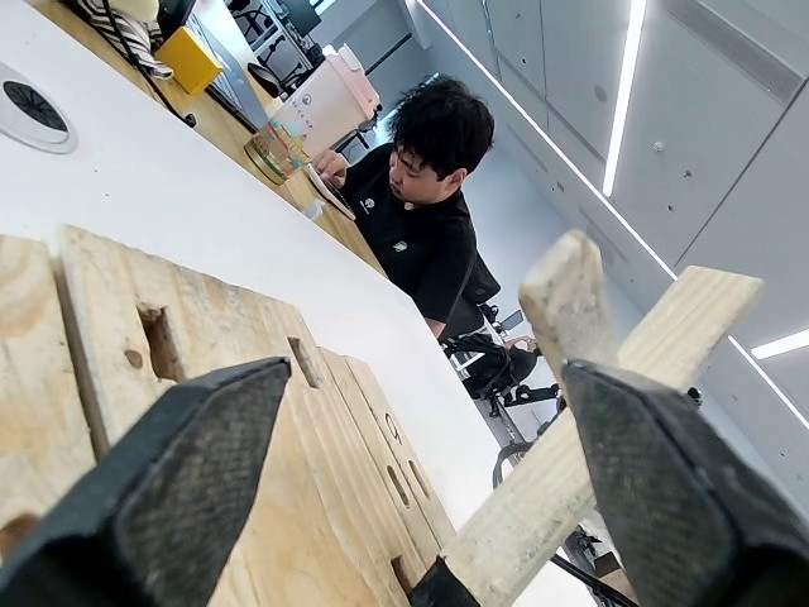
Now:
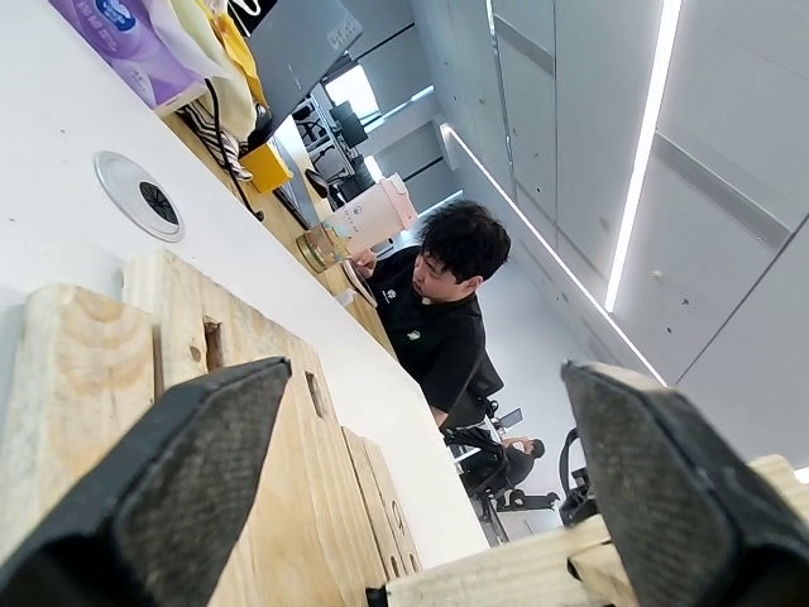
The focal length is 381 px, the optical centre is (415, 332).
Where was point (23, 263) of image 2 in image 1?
out of view
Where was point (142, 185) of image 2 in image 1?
[6, 85]
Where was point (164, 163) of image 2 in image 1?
[36, 57]
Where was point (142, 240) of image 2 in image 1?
[11, 153]
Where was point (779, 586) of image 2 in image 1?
on the gripper
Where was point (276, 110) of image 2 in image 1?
out of view
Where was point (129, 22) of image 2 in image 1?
out of view
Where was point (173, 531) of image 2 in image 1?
on the gripper
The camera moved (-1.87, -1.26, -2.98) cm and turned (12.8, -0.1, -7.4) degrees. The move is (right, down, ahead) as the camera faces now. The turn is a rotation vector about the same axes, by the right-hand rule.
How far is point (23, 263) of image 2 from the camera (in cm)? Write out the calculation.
Same point in image 1: out of view, so can't triangulate
Estimated depth ≈ 13.5 cm
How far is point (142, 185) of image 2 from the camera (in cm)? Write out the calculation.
Same point in image 1: (6, 85)
Lens distortion: too large to triangulate
Estimated depth ≈ 23.8 cm
